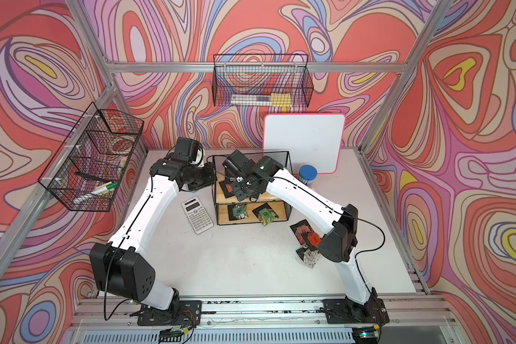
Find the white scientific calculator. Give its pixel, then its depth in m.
(196, 213), 0.971 m
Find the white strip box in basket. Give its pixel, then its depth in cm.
(237, 101), 83.6 cm
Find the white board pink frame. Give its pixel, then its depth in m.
(317, 141), 0.998 m
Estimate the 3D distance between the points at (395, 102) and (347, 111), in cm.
19.6
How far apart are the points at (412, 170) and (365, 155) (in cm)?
37.0
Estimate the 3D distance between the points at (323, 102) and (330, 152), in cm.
23.5
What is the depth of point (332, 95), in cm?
103.6
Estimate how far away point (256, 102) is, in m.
0.84
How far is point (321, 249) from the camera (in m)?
0.55
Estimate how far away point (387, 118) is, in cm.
106.9
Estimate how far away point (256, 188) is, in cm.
57.5
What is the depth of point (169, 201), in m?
0.53
